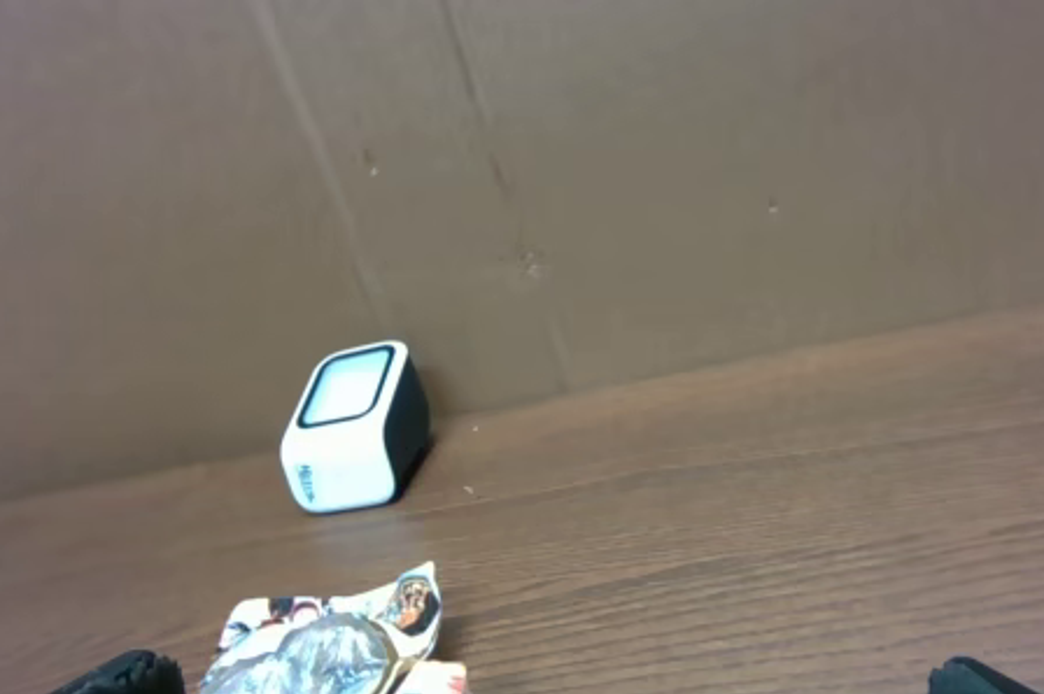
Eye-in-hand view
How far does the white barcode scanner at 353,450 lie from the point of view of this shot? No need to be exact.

Roughly 22 in.

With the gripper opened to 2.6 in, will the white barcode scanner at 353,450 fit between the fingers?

nope

